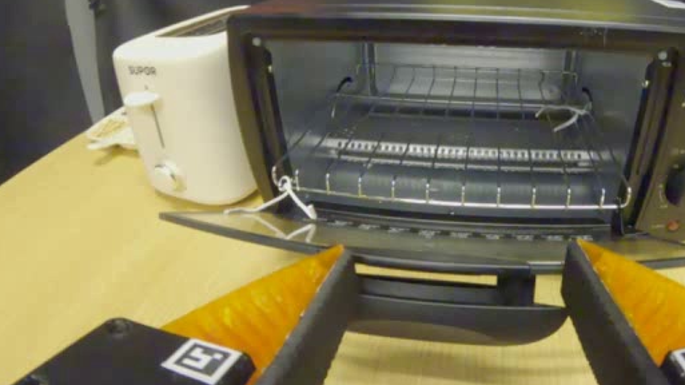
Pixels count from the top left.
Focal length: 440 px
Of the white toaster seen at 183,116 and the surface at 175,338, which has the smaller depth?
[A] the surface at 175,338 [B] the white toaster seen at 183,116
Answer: A
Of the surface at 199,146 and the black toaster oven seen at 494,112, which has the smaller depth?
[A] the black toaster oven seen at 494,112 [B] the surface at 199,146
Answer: B
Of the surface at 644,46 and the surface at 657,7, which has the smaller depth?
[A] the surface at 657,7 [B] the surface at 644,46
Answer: B
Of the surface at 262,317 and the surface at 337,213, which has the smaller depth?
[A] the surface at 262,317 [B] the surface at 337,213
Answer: A
